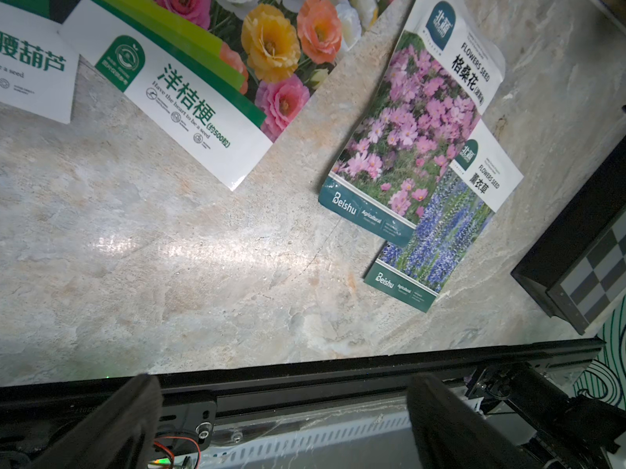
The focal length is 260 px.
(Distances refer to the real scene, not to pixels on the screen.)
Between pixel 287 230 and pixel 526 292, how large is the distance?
38.8 cm

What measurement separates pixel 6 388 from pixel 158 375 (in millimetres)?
104

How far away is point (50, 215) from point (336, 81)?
204 millimetres

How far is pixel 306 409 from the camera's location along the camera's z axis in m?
0.307

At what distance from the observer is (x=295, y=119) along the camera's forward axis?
0.188 m

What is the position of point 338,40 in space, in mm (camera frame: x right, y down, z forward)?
(16, -121, 180)

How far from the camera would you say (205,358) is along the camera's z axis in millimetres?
231

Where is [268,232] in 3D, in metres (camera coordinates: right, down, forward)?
(-0.037, -0.001, 0.211)

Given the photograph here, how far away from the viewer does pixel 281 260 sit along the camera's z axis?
22.6cm

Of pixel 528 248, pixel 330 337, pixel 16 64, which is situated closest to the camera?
pixel 16 64

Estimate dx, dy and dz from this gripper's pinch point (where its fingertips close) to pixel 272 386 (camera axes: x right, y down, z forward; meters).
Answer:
(-0.034, 0.100, 0.182)

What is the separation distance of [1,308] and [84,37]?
0.553 feet

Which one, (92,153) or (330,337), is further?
(330,337)

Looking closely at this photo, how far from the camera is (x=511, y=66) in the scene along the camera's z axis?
0.252m

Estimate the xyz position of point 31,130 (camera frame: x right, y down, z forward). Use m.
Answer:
(-0.155, -0.054, 0.128)

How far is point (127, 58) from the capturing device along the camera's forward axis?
0.135 metres

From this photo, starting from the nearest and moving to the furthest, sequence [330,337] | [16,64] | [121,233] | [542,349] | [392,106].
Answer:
1. [16,64]
2. [121,233]
3. [392,106]
4. [330,337]
5. [542,349]

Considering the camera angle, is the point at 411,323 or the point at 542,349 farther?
the point at 542,349

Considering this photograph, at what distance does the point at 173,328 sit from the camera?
0.207 m

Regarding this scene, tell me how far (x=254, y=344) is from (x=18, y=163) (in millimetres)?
210

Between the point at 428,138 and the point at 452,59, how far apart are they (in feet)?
0.177

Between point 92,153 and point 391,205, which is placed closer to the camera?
point 92,153

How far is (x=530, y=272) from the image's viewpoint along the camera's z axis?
369mm

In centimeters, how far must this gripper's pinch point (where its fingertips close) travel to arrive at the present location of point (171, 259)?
13.7

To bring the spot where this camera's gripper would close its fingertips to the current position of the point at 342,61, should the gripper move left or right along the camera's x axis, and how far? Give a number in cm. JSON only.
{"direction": "right", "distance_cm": 3.0}

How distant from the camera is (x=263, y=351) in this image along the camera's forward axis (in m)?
0.256

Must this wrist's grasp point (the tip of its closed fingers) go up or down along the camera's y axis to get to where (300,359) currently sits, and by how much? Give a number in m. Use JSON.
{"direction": "down", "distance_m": 0.074}
